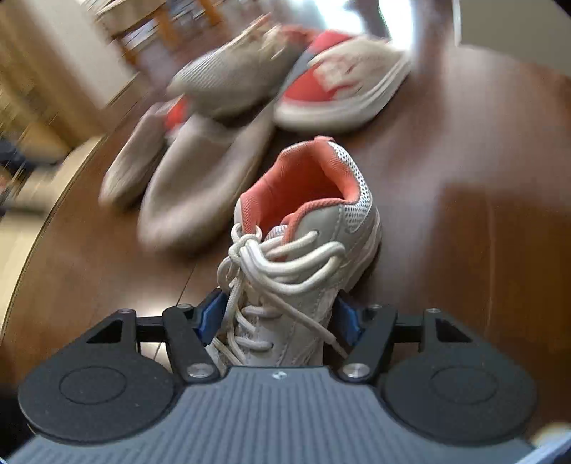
Prompt: Along the viewing direction, how far away is pixel (400, 266)?
[A] 14.3 inches
[B] 8.8 inches
[C] 5.4 inches
[D] 3.3 inches
Response: [B] 8.8 inches

Prompt: Along the viewing direction, how far away is pixel (151, 106)?
[A] 11.5 inches
[B] 25.3 inches
Response: [B] 25.3 inches

Prompt: Along the viewing direction, how far away is pixel (210, 90)?
[A] 8.2 inches
[B] 12.4 inches
Response: [B] 12.4 inches

Prompt: Along the viewing direction, how far away is pixel (415, 72)?
[A] 28.1 inches
[B] 14.2 inches
Response: [B] 14.2 inches

Prompt: Along the viewing direction, how far away is pixel (470, 173)?
[A] 5.6 inches
[B] 9.5 inches
Response: [B] 9.5 inches

